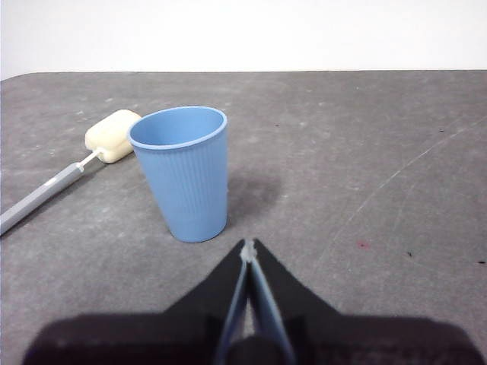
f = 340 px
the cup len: 0.121 m
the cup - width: 0.068 m
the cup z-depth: 0.261 m
